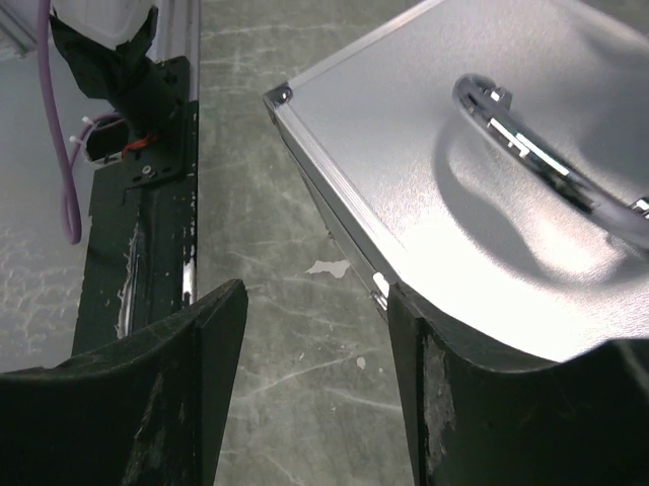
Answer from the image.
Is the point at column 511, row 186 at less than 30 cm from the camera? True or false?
True.

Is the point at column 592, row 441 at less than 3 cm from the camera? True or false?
False.

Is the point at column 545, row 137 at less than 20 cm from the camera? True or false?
True.

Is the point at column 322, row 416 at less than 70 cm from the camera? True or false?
True.

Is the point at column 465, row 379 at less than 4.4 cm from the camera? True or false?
False.

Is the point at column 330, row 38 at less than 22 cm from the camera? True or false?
False.

